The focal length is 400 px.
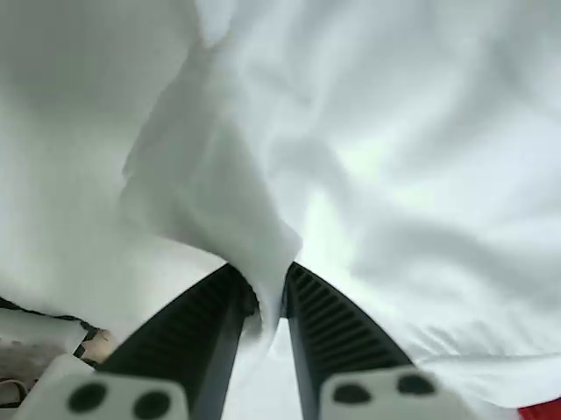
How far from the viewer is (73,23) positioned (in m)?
0.14

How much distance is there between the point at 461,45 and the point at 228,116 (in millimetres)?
78

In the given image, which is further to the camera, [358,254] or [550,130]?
[358,254]

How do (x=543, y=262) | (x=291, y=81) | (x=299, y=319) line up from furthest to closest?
1. (x=543, y=262)
2. (x=291, y=81)
3. (x=299, y=319)

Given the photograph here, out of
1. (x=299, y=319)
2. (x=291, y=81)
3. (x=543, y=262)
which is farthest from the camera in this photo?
(x=543, y=262)

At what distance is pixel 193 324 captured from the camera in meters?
0.10

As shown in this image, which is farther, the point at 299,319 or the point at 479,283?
the point at 479,283

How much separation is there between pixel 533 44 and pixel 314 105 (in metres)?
0.07

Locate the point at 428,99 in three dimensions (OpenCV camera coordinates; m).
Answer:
(0.050, -0.035, 0.131)

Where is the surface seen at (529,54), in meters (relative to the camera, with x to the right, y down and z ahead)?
(0.080, -0.047, 0.125)

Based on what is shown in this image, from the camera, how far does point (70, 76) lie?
147 millimetres

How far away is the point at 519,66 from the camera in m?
0.13

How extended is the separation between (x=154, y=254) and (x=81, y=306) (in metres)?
0.06

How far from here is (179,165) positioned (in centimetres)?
14.9

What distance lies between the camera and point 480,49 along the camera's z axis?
127 millimetres

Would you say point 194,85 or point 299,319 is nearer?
point 299,319

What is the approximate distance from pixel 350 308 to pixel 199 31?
0.10 metres

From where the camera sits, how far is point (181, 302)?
0.347 ft

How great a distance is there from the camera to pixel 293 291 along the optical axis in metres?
0.11

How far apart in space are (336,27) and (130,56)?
73 mm

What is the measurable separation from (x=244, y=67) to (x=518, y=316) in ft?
0.50

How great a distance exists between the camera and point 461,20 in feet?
0.40

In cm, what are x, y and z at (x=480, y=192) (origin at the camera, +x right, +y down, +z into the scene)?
(7.5, -0.4, 14.6)
